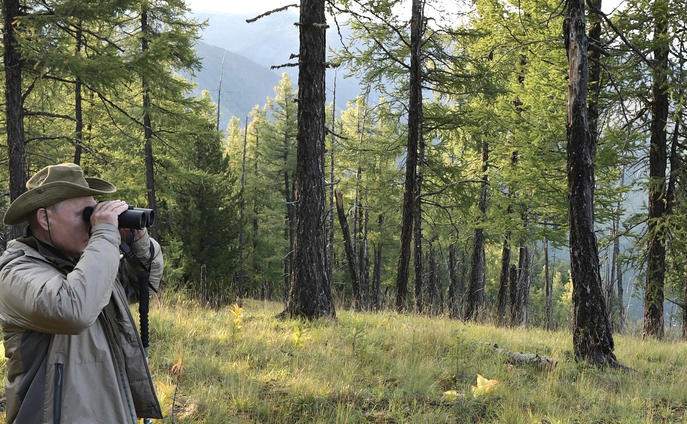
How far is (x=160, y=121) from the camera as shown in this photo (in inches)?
749

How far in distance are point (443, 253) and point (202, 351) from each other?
51398mm

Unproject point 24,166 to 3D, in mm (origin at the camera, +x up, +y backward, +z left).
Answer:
(835, -11114, 5802)

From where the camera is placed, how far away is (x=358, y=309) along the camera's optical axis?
1427 centimetres

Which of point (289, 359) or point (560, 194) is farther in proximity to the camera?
point (560, 194)

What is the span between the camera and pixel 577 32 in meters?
8.64

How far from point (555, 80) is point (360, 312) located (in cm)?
790

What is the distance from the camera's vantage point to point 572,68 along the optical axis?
872 centimetres

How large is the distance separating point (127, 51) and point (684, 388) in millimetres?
11419

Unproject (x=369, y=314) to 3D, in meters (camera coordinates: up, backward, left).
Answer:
(-1.93, -11.80, -0.47)

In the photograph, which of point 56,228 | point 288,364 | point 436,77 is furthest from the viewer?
point 436,77

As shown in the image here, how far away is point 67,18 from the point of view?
10.7 meters

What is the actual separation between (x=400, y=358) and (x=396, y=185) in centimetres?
1450

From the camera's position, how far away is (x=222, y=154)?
97.5ft

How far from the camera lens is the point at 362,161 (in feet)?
90.2

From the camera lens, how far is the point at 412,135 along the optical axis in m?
15.4

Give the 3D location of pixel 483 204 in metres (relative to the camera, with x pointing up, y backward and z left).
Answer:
(0.23, -22.16, -4.74)

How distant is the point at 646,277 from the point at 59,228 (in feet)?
54.7

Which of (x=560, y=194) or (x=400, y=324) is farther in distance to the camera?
(x=560, y=194)

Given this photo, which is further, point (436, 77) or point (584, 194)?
point (436, 77)

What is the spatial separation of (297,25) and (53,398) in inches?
311

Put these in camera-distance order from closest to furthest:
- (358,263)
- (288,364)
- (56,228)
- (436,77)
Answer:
(56,228) → (288,364) → (436,77) → (358,263)

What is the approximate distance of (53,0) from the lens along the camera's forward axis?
1090cm
